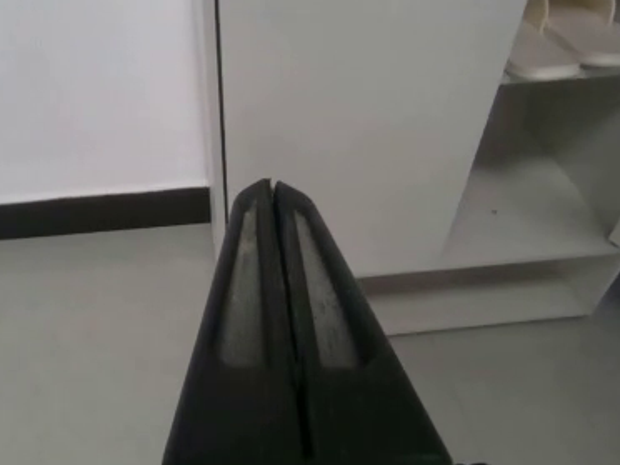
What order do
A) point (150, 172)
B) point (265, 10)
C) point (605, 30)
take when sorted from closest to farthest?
point (265, 10)
point (605, 30)
point (150, 172)

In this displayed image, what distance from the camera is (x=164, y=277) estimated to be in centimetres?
73.9

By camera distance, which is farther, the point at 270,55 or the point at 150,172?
the point at 150,172

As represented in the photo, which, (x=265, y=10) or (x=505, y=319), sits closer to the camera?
(x=265, y=10)

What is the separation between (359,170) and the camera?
504 millimetres

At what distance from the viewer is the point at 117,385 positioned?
62.5 centimetres

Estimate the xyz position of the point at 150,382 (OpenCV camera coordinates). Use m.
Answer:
(-0.192, 0.180, 0.634)

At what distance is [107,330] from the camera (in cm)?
67.4

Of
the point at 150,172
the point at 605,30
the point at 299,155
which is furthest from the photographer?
the point at 150,172

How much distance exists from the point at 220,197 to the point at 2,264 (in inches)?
16.84

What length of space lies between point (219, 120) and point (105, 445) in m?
0.387

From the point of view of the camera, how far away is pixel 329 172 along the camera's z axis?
0.498m

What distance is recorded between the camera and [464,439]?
638mm

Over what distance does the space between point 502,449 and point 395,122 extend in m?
0.391

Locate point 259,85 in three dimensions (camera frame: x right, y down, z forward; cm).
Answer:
(-4.1, -11.5, 42.3)

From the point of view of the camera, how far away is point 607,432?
663mm

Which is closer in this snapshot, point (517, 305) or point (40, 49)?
point (40, 49)

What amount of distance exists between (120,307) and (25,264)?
0.166m

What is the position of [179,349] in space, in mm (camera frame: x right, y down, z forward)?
(-165, 146, 668)

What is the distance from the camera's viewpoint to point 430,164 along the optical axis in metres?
0.515

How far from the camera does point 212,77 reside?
40.7cm

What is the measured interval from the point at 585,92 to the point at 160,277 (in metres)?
0.582

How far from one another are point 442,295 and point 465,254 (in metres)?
0.112
